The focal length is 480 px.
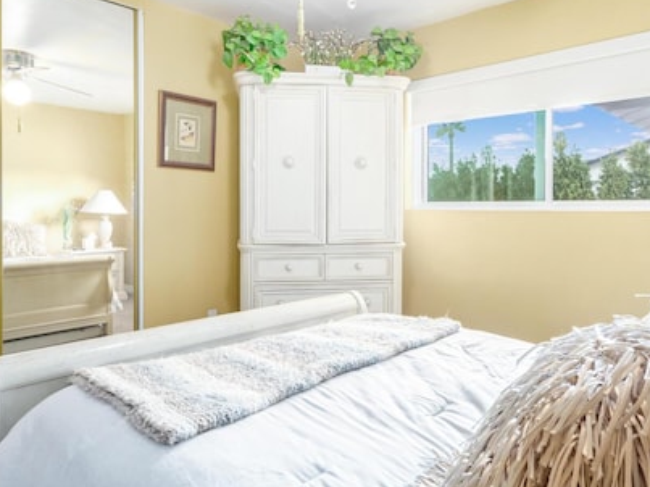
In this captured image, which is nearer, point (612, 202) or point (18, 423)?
point (18, 423)

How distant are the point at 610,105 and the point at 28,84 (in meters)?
3.21

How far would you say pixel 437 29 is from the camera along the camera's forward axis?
3285mm

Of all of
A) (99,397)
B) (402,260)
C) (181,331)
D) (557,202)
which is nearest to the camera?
(99,397)

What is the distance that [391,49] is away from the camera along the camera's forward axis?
3.14 metres

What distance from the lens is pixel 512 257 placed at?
120 inches

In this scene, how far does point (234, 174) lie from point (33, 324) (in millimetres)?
1606

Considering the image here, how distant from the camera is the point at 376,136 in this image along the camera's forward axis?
3.21m

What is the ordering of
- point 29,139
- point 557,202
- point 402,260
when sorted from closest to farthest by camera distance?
point 29,139 < point 557,202 < point 402,260

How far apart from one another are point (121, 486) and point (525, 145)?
2959mm

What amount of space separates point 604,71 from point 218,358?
8.48 feet

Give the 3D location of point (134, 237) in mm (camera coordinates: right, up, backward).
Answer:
(-1188, 38, -2948)

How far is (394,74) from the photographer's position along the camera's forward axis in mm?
3373

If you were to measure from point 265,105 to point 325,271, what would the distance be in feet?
3.81

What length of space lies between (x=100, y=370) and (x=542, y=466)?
1.03m

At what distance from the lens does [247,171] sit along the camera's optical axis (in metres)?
3.12

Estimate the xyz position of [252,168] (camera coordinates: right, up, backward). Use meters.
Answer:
(-0.48, 0.50, -3.12)

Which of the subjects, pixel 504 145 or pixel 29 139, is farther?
pixel 504 145

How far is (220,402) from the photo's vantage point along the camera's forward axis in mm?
1046

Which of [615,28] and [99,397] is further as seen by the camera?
[615,28]

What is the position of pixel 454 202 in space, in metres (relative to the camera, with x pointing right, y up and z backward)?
(0.89, 0.29, -3.38)

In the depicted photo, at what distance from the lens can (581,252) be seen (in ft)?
9.15

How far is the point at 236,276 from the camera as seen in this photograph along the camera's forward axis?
351 centimetres
